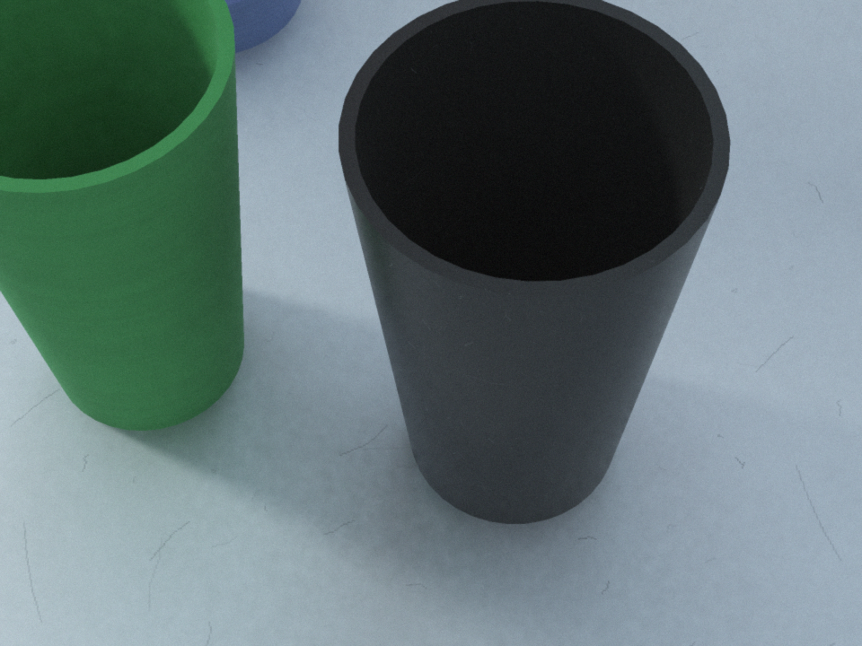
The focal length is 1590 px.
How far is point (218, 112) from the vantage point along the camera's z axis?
29.7cm

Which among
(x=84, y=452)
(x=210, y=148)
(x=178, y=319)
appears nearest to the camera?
(x=210, y=148)

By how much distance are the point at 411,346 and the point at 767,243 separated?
139 mm

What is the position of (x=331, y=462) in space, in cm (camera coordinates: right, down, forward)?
(-2.3, 3.3, 37.4)

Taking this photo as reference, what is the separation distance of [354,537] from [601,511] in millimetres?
57

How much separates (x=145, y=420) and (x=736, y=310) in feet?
0.48

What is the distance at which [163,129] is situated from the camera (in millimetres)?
356

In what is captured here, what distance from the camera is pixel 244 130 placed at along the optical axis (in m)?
0.43

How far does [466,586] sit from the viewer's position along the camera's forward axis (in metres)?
0.36

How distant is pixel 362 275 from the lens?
1.320 feet

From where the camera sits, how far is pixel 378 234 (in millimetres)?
273

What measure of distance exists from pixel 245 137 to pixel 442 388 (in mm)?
142

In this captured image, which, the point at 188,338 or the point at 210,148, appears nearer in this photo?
the point at 210,148

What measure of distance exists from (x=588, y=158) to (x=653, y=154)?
2.0 cm

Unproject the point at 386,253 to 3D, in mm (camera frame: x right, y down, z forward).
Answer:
(-8, -12, 277)

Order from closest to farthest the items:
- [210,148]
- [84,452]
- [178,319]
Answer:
[210,148] < [178,319] < [84,452]

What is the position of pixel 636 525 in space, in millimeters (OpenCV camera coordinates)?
(47, 46, 365)

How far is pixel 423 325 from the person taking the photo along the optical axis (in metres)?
0.29

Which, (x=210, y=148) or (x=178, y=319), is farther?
(x=178, y=319)

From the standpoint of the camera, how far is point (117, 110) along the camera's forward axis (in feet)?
1.16

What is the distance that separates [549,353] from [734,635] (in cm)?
10.2

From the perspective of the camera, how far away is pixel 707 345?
390 mm
